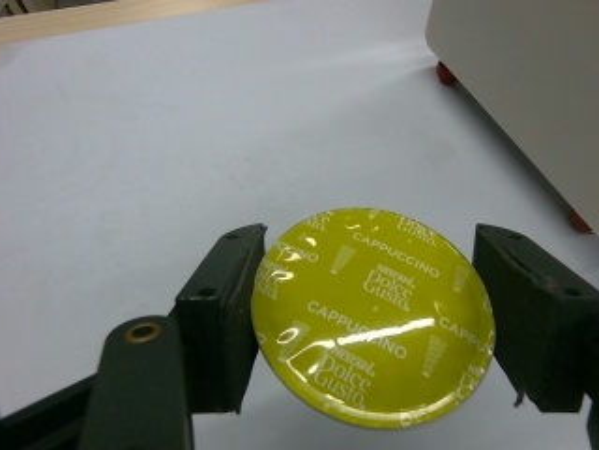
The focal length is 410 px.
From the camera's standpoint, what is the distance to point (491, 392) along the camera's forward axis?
15.1cm

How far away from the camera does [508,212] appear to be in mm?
198

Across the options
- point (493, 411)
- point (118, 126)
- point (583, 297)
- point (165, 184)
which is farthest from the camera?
point (118, 126)

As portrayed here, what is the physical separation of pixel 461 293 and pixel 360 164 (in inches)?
5.60

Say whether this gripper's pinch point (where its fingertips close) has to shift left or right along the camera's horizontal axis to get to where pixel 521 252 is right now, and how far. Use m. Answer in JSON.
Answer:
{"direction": "right", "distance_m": 0.027}

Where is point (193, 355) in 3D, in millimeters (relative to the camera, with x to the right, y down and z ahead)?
(-18, 23, 73)

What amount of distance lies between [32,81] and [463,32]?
0.254 meters

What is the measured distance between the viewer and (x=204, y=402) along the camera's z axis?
0.075 metres

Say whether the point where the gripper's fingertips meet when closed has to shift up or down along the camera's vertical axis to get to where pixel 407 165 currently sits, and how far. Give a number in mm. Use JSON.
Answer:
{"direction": "up", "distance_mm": 40}

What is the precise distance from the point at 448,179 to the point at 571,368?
0.508ft

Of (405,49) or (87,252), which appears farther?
(405,49)

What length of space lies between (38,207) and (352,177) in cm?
15.4

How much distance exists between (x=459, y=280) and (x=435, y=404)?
0.087ft

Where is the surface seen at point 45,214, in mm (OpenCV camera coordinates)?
(-119, -5, 203)

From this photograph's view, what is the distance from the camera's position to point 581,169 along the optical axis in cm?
16.7

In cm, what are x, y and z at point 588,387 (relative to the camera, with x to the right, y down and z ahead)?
(5.1, 2.9, 6.7)

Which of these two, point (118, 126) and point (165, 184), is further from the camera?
point (118, 126)

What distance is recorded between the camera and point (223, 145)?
0.747 ft

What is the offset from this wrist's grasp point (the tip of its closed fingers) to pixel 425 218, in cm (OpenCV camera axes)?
(4.3, -1.1, 8.5)

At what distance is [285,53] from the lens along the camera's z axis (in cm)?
27.5

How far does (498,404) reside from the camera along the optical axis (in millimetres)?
148

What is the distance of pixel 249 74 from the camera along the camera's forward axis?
0.263 metres

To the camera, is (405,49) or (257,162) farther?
(405,49)

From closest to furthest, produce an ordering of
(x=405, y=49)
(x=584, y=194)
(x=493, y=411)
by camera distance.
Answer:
(x=493, y=411), (x=584, y=194), (x=405, y=49)

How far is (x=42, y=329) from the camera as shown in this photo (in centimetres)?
17.2

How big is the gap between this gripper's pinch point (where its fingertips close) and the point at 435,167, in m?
0.123

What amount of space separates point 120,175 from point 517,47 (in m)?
0.205
